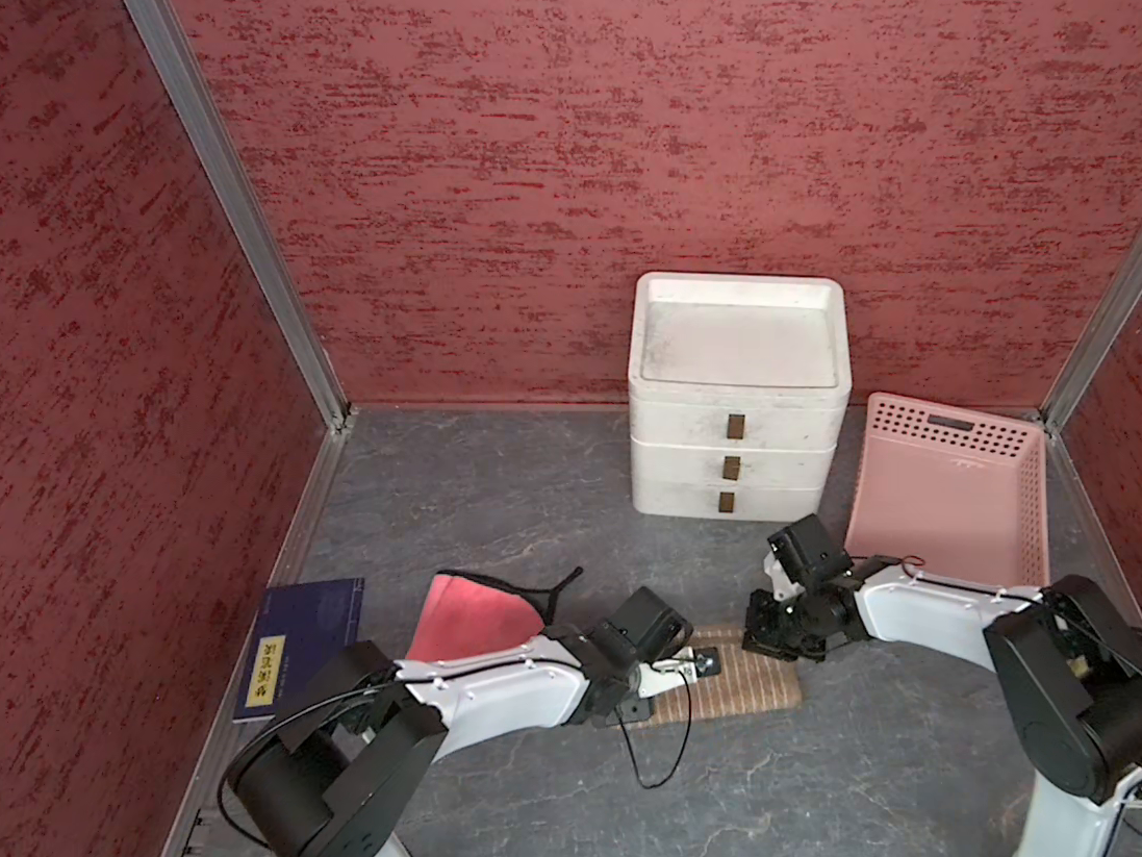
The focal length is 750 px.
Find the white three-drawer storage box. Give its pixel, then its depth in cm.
(740, 386), 91.6 cm
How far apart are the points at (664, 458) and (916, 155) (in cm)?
49.1
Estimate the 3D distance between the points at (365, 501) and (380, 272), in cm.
33.3
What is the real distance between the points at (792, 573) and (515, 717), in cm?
35.5
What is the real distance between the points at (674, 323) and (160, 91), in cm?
64.7
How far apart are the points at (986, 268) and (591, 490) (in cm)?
64.8
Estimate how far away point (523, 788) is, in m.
0.85
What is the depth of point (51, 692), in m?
0.69
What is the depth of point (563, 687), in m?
0.61
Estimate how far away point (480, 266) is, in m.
1.06
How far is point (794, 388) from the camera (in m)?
0.91
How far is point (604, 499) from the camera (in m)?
1.12
